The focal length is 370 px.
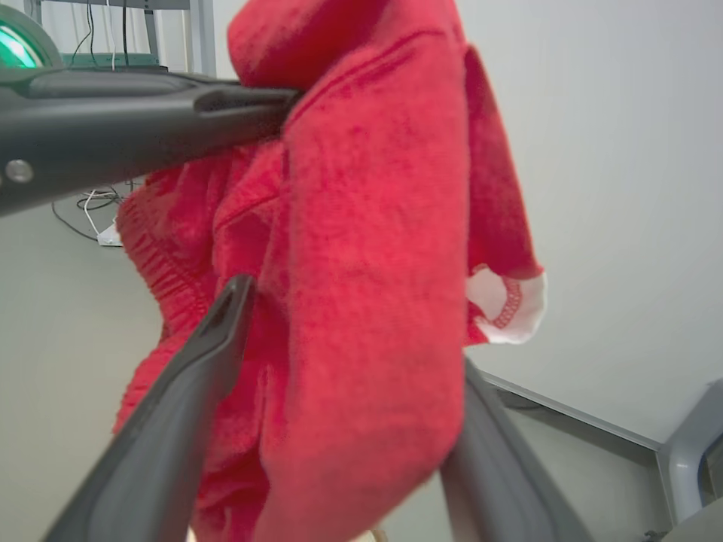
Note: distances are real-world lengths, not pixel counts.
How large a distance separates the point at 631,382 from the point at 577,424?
0.181 m

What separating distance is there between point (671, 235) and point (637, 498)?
1.435ft

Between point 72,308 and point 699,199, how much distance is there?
3.916 ft

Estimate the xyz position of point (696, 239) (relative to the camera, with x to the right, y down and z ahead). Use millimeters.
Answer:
(429, -40, 494)

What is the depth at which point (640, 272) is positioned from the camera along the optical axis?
538mm

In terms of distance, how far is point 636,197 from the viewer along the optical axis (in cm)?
50.4

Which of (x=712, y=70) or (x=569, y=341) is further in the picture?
(x=569, y=341)

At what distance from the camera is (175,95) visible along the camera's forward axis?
0.074 m

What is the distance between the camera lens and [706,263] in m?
0.499

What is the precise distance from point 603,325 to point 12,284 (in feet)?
4.362

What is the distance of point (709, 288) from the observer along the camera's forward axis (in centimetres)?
50.9

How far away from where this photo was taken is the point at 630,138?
480 mm

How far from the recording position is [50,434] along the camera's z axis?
55.9cm

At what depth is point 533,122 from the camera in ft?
1.695

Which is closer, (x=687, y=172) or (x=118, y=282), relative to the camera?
(x=687, y=172)

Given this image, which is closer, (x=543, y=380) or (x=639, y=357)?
(x=639, y=357)

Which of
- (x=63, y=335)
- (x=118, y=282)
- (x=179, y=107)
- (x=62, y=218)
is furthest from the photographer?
(x=62, y=218)

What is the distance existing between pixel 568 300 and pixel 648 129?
25.5cm

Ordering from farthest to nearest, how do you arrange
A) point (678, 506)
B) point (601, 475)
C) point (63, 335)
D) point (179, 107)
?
point (63, 335)
point (601, 475)
point (678, 506)
point (179, 107)

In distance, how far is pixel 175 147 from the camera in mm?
76

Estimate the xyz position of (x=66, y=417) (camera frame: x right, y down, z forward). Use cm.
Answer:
(-52.0, 26.0, 59.0)

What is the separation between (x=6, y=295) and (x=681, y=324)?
138.8 cm

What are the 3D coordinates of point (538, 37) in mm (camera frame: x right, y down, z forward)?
(224, -297, 475)
